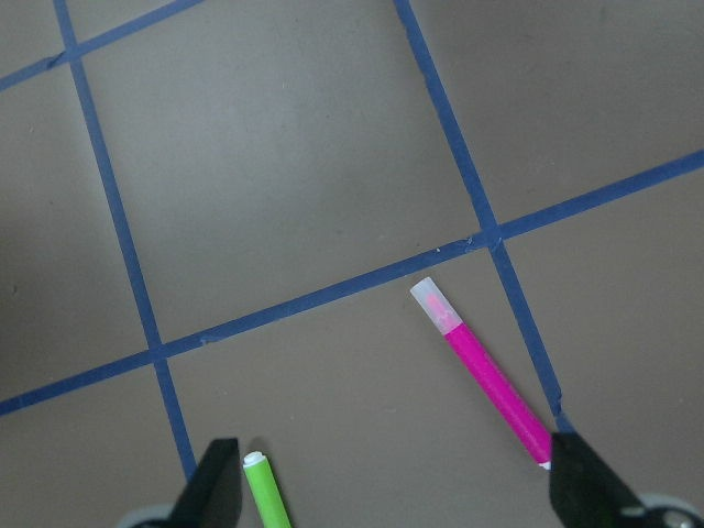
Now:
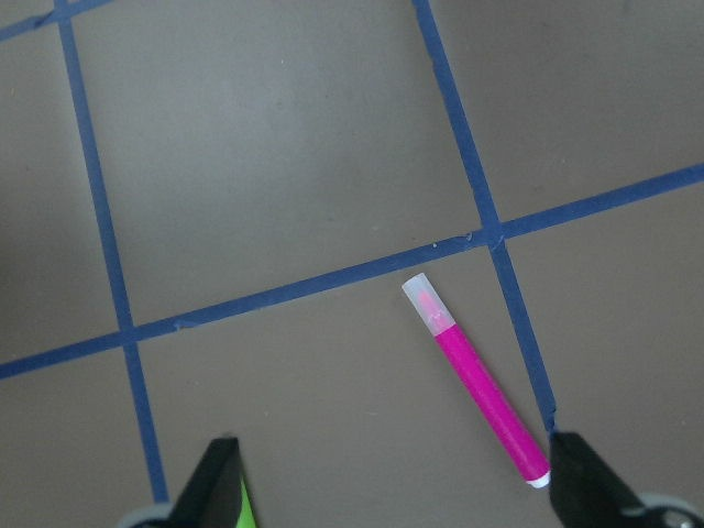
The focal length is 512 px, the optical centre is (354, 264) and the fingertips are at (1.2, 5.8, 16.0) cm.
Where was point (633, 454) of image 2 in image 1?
[636, 433]
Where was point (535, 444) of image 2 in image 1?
[543, 429]
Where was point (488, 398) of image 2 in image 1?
[498, 390]
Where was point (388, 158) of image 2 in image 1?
[389, 171]
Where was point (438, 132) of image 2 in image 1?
[434, 144]
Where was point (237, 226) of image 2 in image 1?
[251, 244]
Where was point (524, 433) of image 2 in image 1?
[533, 420]
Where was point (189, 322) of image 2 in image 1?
[214, 337]
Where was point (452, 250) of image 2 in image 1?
[455, 253]
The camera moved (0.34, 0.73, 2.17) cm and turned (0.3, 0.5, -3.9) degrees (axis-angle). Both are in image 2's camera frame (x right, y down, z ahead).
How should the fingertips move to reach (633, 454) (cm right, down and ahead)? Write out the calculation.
In image 1: (636, 433)
Lens distortion: small
Corrected for the turn = (636, 433) rotated by (-0.3, -0.5, 3.9) degrees = (619, 454)
Disparity in x = 619 − 633 = -14 px
Pixels from centre = 619 − 354 = 265 px
Depth = (focal length × move right − pixels from centre × move ahead) / disparity = (512 × 0.34 − 265 × 2.17) / (-14) = (174.08 − 575.05) / (-14) = -400.97 / (-14) = 28.6 cm
Right of the camera = (x − centre x) × depth / focal length = (633 − 354) × 28.6 / 512 = 15.6 cm
Down from the camera = (y − centre y) × depth / focal length = (454 − 264) × 28.6 / 512 = 10.6 cm
Offset = (right, down, depth) − fingertips = (15.6, 10.6, 28.6) − (1.2, 5.8, 16.0) = (14.4, 4.8, 12.6) cm
Is that point where the fingertips would close? no
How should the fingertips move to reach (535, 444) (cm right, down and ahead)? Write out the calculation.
In image 1: (543, 429)
Lens distortion: small
Corrected for the turn = (543, 429) rotated by (-0.3, -0.5, 3.9) degrees = (527, 444)
Disparity in x = 527 − 535 = -8 px, too small to triangulate
Depth ≈ 28.2 cm
Right of the camera = (x − centre x) × depth / focal length = (535 − 354) × 28.2 / 512 = 10.0 cm
Down from the camera = (y − centre y) × depth / focal length = (444 − 264) × 28.2 / 512 = 9.9 cm
Offset = (right, down, depth) − fingertips = (10.0, 9.9, 28.2) − (1.2, 5.8, 16.0) = (8.8, 4.1, 12.2) cm
Is that point where the fingertips would close? no
